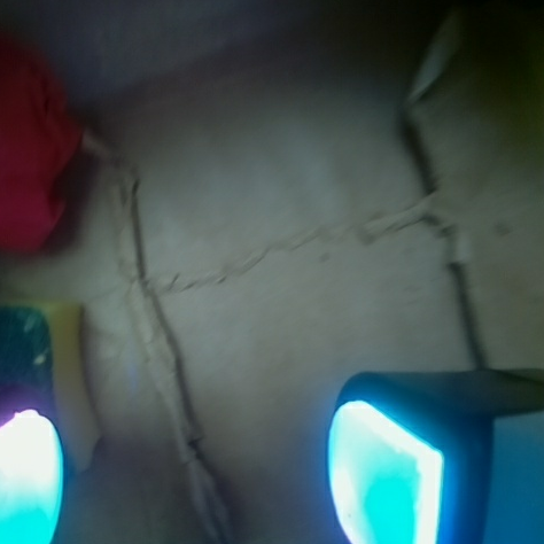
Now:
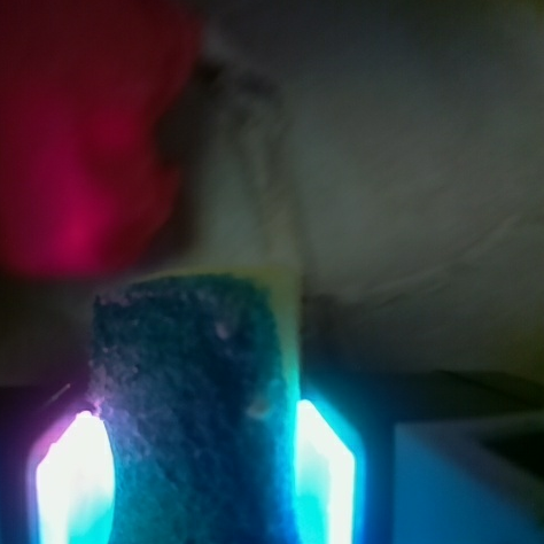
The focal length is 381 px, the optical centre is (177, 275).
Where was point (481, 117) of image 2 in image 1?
[293, 171]
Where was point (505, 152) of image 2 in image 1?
[305, 192]
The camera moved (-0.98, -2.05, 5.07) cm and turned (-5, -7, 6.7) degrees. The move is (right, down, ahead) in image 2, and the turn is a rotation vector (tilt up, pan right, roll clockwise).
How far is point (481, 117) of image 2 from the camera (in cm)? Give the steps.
Same point in image 1: (293, 171)
Lens distortion: too large to triangulate
Estimated depth ≈ 6.8 cm
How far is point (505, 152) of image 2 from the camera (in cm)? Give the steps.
Same point in image 1: (305, 192)
Lens distortion: too large to triangulate
Estimated depth ≈ 6.8 cm
